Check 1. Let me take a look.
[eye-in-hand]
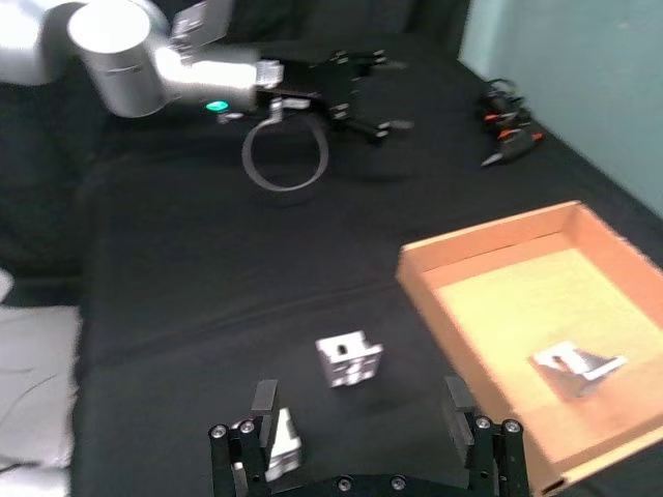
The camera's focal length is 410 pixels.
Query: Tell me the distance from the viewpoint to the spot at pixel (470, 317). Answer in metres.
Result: about 0.354 metres
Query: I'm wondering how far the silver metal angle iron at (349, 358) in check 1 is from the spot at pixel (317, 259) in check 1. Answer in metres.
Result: about 0.134 metres
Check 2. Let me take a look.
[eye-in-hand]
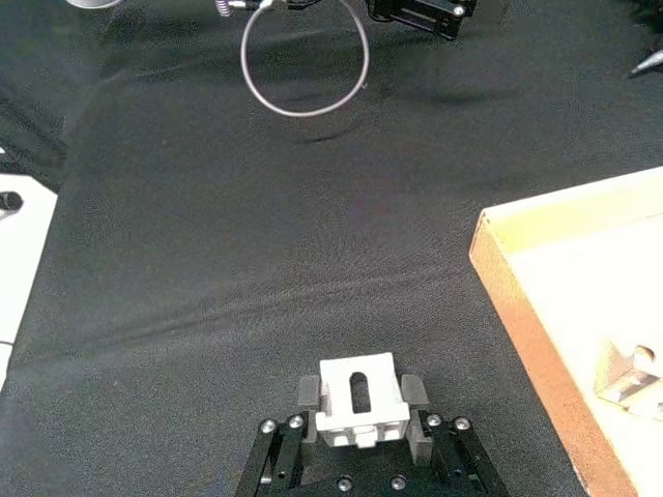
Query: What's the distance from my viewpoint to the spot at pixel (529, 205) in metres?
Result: about 0.204 metres
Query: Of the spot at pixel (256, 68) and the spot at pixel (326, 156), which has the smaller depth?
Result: the spot at pixel (326, 156)
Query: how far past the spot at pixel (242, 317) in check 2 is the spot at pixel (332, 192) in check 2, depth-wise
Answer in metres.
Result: about 0.047 metres
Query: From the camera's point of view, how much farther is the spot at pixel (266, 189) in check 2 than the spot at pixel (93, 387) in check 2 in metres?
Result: about 0.068 metres
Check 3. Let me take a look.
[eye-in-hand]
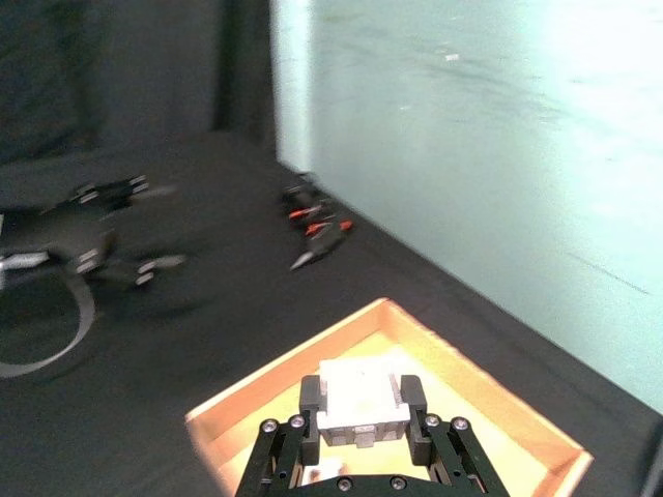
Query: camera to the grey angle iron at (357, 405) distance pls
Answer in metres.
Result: about 0.148 metres
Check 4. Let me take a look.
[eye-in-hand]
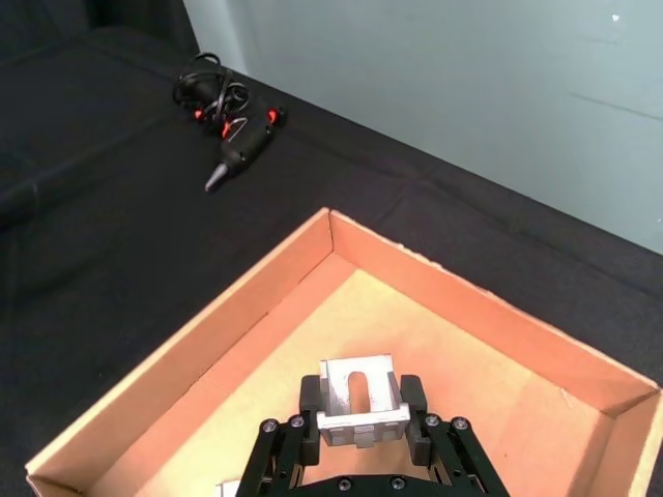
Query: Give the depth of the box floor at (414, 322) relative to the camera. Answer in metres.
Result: about 0.251 metres
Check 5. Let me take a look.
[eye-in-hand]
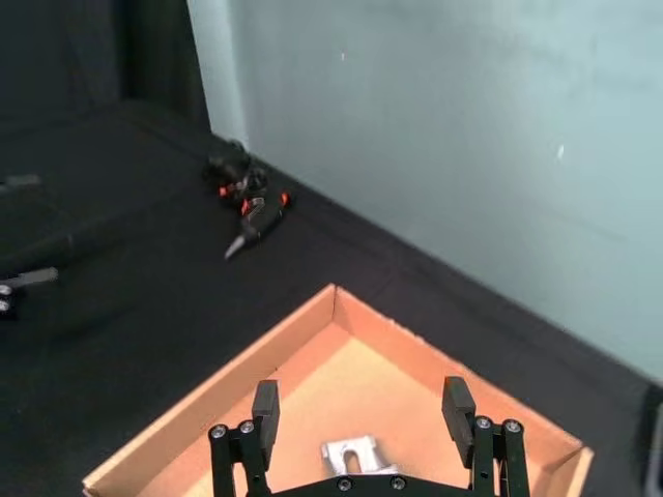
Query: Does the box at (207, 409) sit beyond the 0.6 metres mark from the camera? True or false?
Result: false
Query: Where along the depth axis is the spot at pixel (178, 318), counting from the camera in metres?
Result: about 0.344 metres
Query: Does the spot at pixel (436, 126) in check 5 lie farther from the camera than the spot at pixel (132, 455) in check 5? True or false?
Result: true
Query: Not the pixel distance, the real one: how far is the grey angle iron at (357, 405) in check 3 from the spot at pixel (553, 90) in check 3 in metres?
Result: about 0.616 metres
